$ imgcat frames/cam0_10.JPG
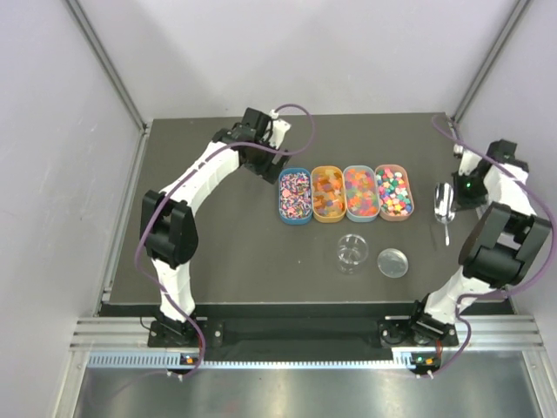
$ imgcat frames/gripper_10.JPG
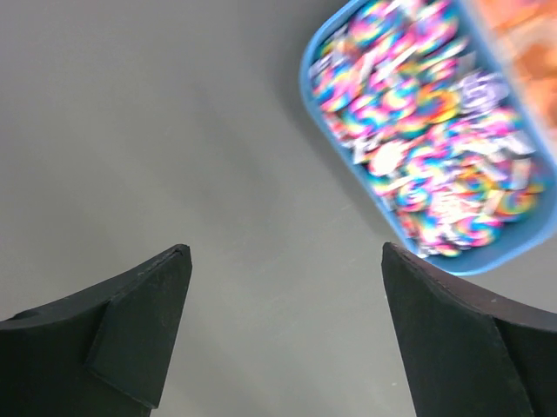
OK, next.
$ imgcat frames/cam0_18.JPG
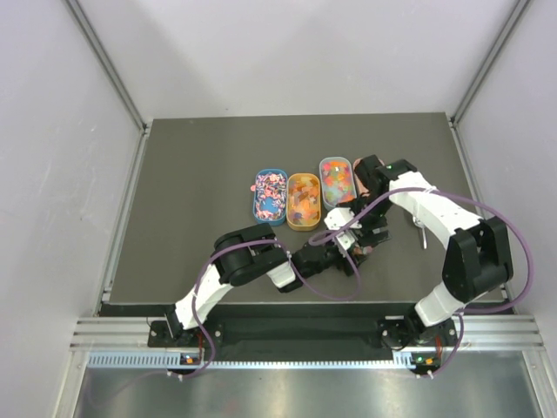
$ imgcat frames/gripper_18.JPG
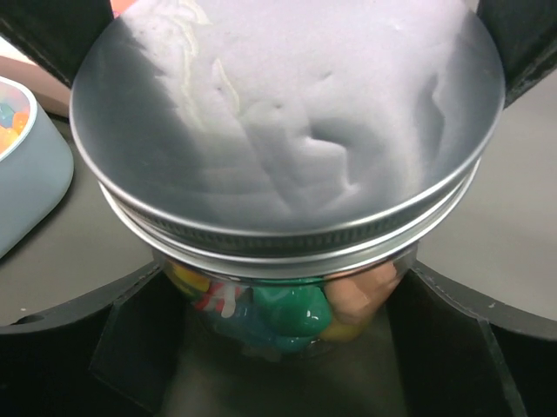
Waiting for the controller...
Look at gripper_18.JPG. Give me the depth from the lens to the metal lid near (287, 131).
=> 6.5 centimetres
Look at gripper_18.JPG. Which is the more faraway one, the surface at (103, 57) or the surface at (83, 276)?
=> The surface at (83, 276)
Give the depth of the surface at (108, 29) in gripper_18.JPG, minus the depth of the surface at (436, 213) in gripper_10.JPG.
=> -15.8 centimetres
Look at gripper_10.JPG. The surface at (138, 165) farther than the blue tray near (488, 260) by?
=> 4.2 centimetres
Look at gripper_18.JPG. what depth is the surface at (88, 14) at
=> 7.0 centimetres
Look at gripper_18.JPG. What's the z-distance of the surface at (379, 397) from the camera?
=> 11.1 centimetres
